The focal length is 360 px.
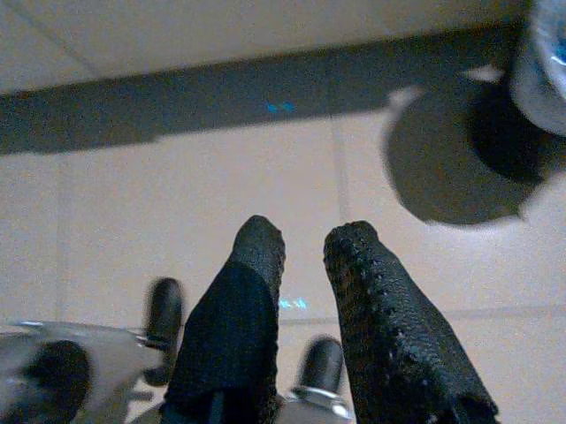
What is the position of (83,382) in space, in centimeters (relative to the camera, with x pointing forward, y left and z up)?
(36.4, 20.5, -18.1)

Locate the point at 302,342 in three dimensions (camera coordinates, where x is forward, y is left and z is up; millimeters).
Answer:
(602, -32, -230)

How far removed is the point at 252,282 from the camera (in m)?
0.070

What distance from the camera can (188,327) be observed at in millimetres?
64

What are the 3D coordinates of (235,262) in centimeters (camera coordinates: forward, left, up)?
(7.4, 1.0, -1.2)

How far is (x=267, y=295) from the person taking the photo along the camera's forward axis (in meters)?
0.070

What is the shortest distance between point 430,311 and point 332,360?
0.532m

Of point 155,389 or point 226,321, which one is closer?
point 226,321

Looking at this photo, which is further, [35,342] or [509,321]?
[509,321]

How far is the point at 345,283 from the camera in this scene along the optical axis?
0.082 metres

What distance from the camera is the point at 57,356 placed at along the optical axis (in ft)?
1.098

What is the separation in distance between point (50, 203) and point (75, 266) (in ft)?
0.502

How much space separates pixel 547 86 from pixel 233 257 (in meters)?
0.454

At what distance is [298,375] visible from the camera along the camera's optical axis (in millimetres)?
597

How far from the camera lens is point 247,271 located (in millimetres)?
72

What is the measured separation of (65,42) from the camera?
0.580m

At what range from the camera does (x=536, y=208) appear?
0.602m

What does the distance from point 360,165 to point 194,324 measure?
2.024 feet

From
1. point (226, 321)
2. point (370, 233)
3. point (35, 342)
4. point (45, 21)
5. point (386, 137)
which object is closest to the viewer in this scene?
point (226, 321)

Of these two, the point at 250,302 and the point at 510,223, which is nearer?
the point at 250,302

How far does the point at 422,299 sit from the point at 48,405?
391mm

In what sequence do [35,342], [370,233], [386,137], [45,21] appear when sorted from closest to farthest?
[370,233] < [35,342] < [45,21] < [386,137]
